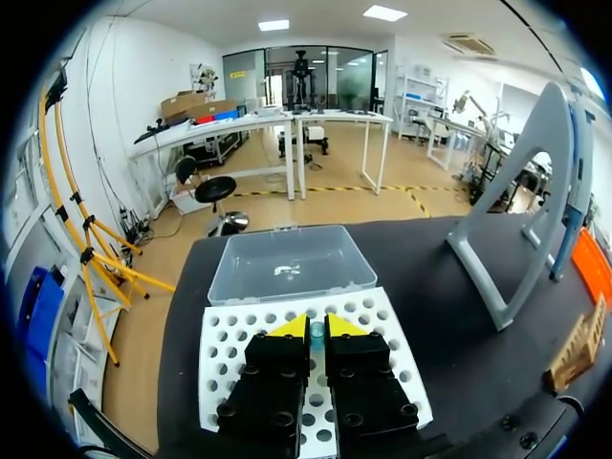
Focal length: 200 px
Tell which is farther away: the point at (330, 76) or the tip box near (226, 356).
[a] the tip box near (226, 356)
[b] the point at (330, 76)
[b] the point at (330, 76)
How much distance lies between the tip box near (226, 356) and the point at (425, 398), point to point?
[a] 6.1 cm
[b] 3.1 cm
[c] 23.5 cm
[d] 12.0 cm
[d] 12.0 cm
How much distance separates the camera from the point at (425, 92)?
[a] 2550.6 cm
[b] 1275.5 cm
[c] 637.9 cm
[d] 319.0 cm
[d] 319.0 cm
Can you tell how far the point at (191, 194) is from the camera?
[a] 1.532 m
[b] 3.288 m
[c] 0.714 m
[a] 1.532 m
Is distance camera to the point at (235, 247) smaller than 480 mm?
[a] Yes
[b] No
[a] Yes
